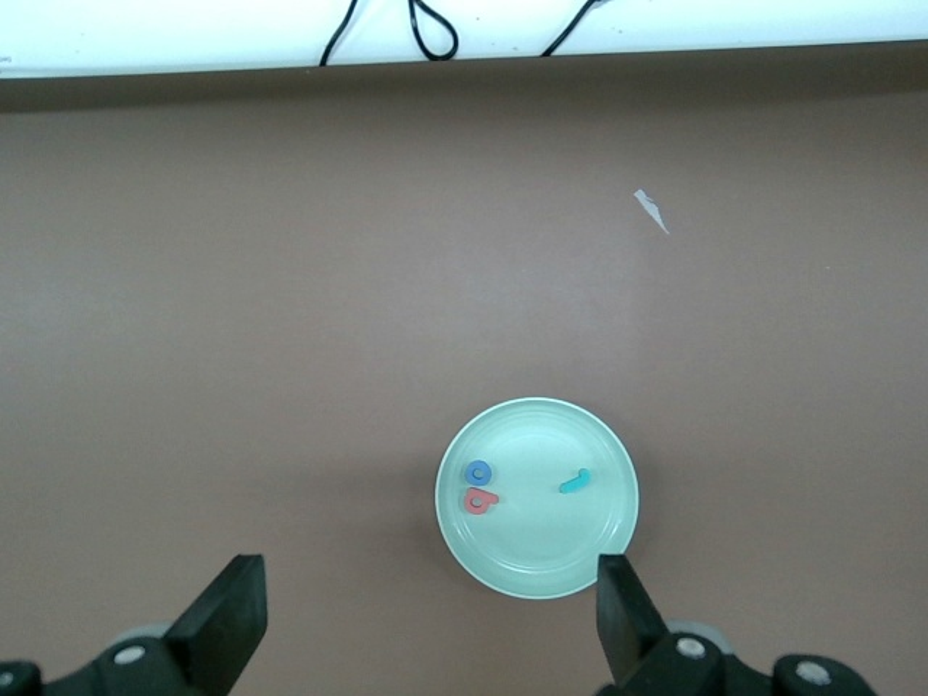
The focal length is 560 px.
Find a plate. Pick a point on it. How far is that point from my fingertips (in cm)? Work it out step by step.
Where the fingertips would meet: pixel (433, 566), depth ≈ 16.4 cm
Plate: pixel (537, 486), depth ≈ 56.8 cm
Ahead = object depth - fingertip depth = 56.8 - 16.4 = 40.4 cm
Right of the fingertips ≈ 8.0 cm
Down from the fingertips ≈ 7.1 cm
Straight-line distance = √(ahead² + right² + down²) = √(40.4² + 8.0² + 7.1²) = 41.8 cm
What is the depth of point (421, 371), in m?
0.582
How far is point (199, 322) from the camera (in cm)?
59.9
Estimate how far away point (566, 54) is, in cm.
58.0
